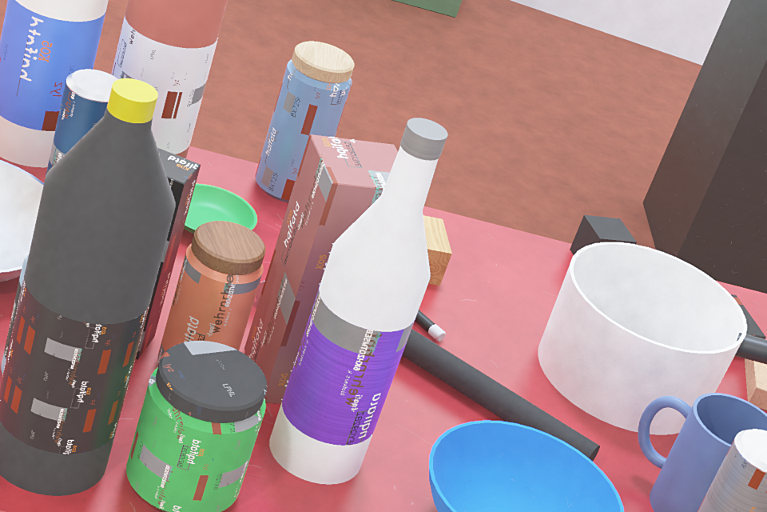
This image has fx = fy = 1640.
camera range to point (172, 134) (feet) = 5.1
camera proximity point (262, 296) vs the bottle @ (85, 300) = bottle @ (85, 300)
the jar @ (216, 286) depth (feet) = 4.2
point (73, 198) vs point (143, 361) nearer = point (73, 198)
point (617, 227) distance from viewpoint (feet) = 5.5
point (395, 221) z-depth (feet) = 3.9
